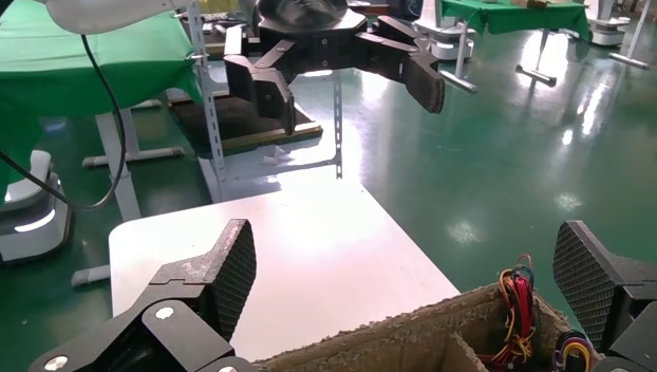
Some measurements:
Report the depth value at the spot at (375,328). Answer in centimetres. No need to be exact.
43 centimetres
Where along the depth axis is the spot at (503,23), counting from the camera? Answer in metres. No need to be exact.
3.25 metres
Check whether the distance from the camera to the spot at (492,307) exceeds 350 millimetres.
yes
